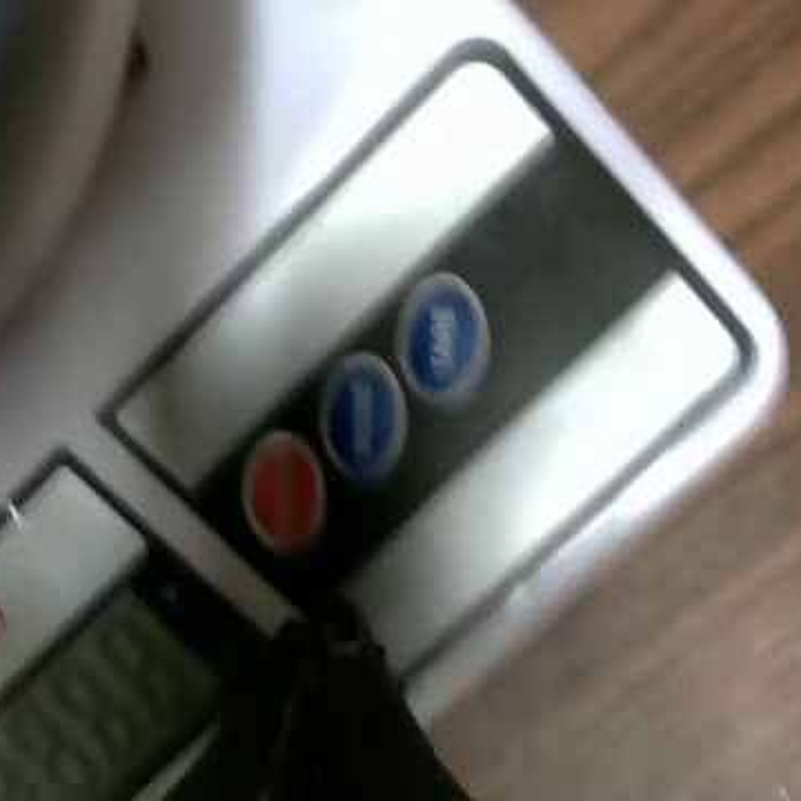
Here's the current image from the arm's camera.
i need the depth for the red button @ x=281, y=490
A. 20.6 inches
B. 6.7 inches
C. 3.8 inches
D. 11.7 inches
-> C
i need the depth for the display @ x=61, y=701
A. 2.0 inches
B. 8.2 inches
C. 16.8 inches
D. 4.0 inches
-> D
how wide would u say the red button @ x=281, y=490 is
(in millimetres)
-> 11 millimetres
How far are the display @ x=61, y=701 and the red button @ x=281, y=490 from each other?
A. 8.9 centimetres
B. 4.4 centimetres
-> B
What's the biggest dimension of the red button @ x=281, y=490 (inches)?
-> 0.7 inches
